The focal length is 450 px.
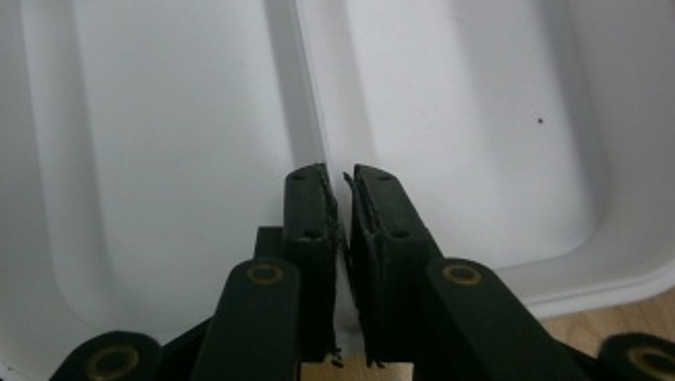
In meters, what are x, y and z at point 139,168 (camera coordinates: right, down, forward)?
(-0.053, -0.006, 0.115)

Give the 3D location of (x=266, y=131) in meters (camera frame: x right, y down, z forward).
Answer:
(-0.018, -0.015, 0.114)

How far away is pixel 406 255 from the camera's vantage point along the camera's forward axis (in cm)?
7.5

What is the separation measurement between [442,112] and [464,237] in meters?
0.031

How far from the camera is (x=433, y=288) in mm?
67

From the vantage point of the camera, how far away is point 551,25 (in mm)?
119

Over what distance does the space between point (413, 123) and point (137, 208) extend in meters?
0.074

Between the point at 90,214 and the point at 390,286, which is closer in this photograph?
the point at 390,286

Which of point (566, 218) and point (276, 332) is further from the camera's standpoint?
point (566, 218)

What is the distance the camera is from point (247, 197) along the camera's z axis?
0.113m

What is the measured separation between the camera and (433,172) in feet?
0.366

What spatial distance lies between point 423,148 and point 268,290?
0.203 ft

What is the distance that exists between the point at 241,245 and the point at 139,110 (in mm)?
46

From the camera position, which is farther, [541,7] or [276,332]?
[541,7]

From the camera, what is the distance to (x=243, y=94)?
0.381ft

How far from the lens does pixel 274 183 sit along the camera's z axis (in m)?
0.113

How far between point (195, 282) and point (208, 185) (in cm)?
2.5

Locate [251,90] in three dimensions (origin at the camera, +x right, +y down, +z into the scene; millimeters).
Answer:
(-23, -26, 116)

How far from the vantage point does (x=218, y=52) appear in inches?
4.66

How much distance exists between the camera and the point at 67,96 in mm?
118
